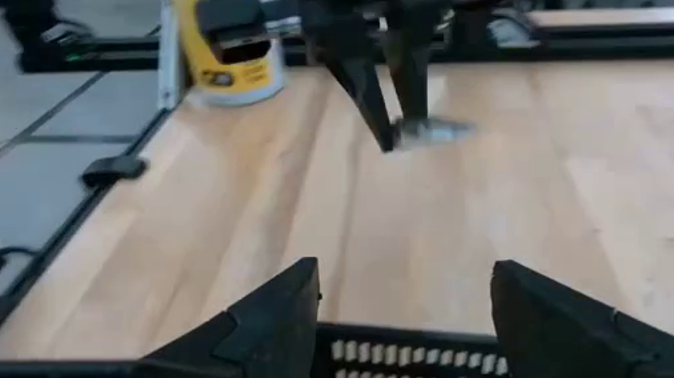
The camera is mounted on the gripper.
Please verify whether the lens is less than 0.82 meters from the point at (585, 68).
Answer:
Yes.
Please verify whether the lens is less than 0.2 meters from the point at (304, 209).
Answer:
No.
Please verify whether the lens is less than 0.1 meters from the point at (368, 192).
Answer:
No.
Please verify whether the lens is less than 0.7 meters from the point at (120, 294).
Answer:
Yes.
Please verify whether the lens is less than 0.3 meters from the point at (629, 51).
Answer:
No.
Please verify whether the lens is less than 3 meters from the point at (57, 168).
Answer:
Yes.
